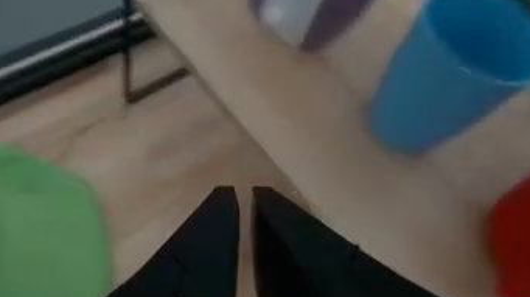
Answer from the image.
The width of the blue cup seen at [474, 53] is 7 centimetres.
The z-distance from the camera to the blue cup seen at [474, 53] is 32 centimetres.
